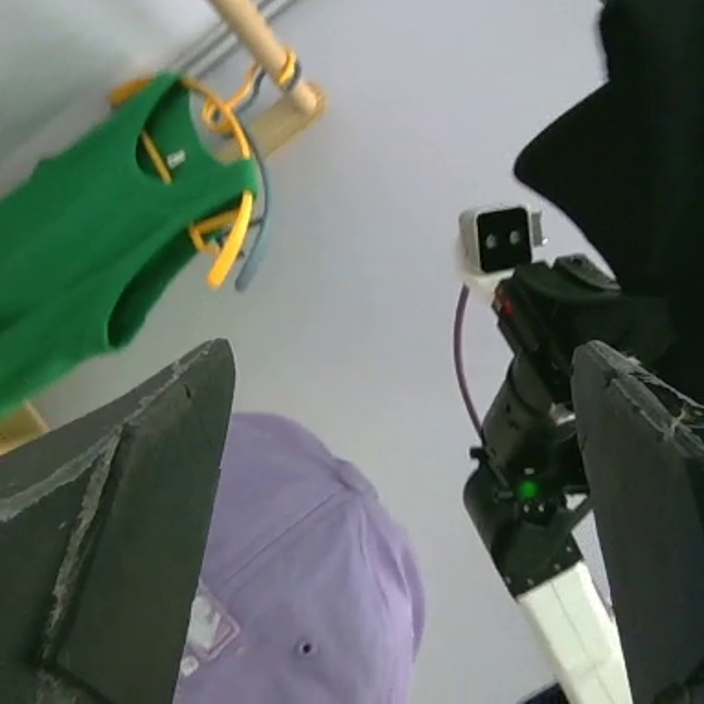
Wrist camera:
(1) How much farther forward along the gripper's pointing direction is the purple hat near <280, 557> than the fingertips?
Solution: 0.6 cm
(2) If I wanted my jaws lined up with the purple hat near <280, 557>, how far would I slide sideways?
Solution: left 4.5 cm
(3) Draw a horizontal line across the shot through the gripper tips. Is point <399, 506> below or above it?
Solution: below
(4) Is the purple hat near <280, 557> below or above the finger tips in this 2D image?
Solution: below
